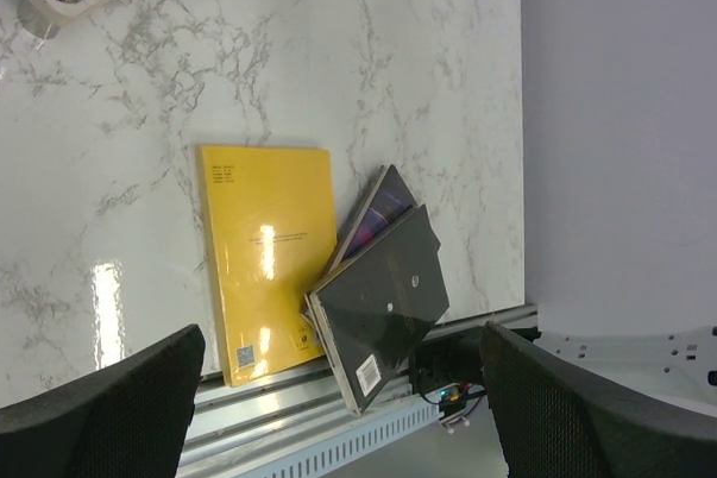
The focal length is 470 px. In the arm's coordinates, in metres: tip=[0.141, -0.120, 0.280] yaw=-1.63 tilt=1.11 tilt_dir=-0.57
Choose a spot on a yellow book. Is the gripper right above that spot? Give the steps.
Yellow book: pixel (266, 196)
Where the gripper would land: (83, 301)
Error right in the image ≈ 0.154 m
Error up in the image ≈ 0.094 m
Image right, in the arm's axes = (cos(yaw), sin(yaw)) = (cos(-1.63), sin(-1.63)) = (-0.059, -0.998)
Image up, in the arm's axes = (-sin(yaw), cos(yaw)) = (0.998, -0.059)
Move = error right · image right + error up · image up = 0.154 · (-0.059, -0.998) + 0.094 · (0.998, -0.059) = (0.085, -0.159) m
Target = tip + move = (0.141, -0.120) + (0.085, -0.159) = (0.226, -0.279) m
Distance to move = √(0.085² + (-0.159)²) = 0.180 m
Lined up (within 0.02 m)? 0.180 ≥ 0.02, so no
